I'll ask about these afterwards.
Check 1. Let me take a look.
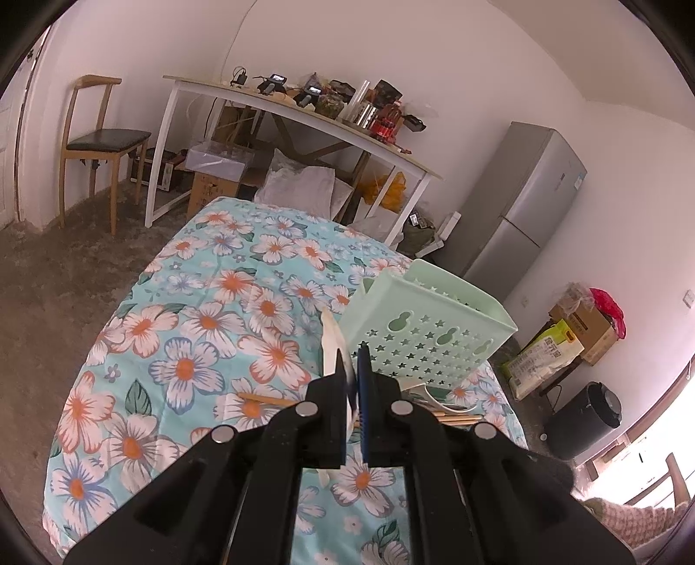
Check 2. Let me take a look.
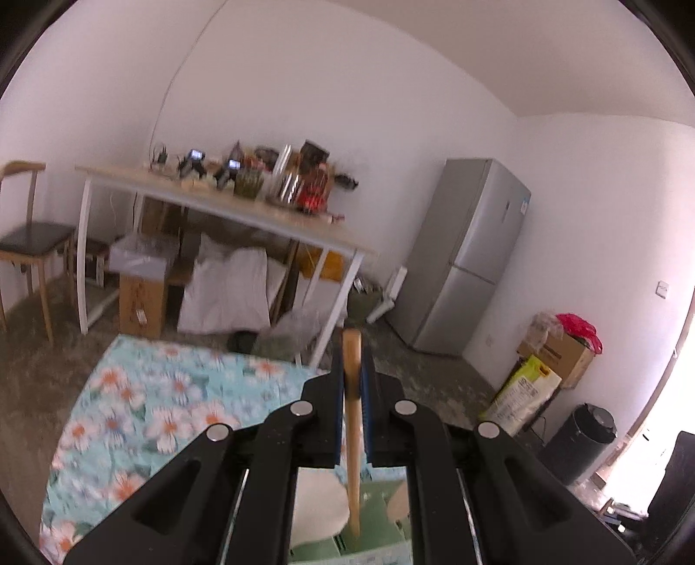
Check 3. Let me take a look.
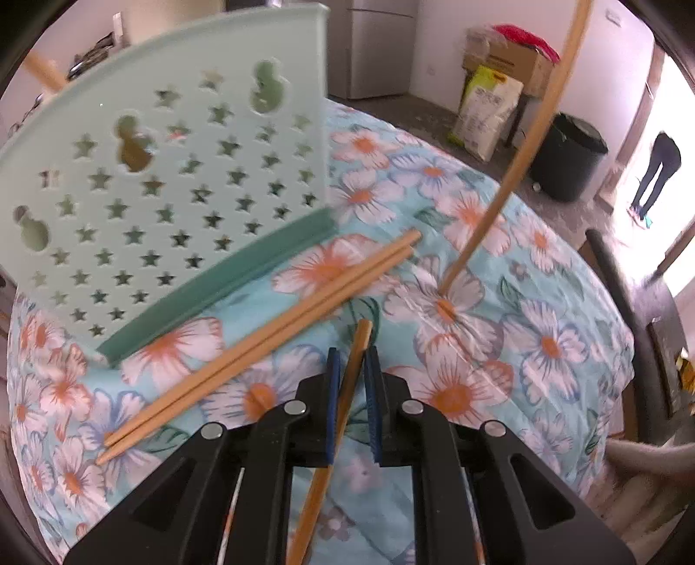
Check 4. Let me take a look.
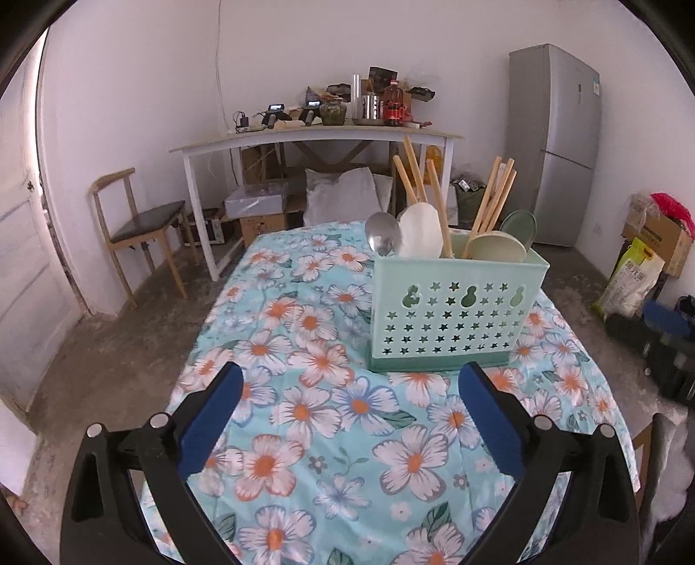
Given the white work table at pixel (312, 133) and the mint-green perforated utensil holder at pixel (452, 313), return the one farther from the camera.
The white work table.
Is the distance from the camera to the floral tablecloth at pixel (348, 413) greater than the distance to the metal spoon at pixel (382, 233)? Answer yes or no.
No.
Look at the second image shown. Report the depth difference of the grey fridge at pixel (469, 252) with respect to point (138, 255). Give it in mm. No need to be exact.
977 mm.
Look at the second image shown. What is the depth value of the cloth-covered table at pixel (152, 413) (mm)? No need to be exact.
249 mm.
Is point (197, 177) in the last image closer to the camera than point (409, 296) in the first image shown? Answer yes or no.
No.
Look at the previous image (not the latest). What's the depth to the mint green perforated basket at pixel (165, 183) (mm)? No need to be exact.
84 mm.
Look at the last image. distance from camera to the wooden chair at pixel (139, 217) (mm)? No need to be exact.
1063 mm.
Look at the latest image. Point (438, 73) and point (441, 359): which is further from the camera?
Point (438, 73).
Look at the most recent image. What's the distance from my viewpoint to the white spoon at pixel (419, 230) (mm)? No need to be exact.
248 mm.
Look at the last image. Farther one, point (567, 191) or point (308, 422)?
Point (567, 191).
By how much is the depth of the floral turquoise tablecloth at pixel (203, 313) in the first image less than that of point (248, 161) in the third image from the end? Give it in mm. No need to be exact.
1158 mm.
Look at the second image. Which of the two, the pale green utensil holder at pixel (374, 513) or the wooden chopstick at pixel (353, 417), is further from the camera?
The pale green utensil holder.
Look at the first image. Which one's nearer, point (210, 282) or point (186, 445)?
Point (186, 445).
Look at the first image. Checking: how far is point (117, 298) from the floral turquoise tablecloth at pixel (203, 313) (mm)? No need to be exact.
765 mm.
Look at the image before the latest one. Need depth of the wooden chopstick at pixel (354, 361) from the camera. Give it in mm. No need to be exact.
120 mm.
